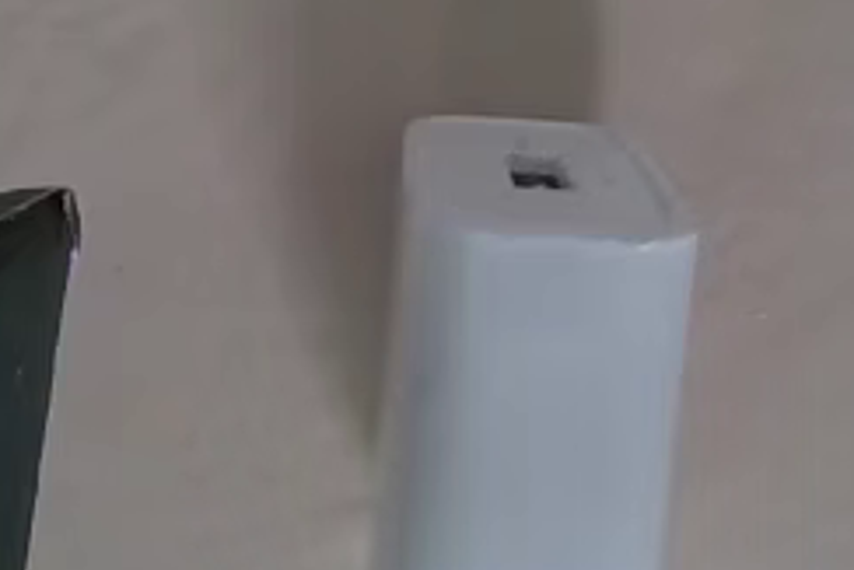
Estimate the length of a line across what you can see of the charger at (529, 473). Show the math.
True size: about 2.6 cm
Edge pixels: (381, 461), (670, 485)
Size in the image = sqrt((670 - 381)^2 + (485 - 461)^2) = 290 px
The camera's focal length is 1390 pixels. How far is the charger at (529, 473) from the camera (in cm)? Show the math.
Distance = focal length * true size / size in the image = 1390 * 2.6 / 290 = 12.5 cm
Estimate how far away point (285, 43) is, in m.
0.15
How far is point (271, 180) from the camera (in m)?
0.15
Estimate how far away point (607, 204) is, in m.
0.12
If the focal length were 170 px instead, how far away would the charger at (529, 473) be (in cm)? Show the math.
Distance = focal length * true size / size in the image = 170 * 2.6 / 290 = 1.5 cm
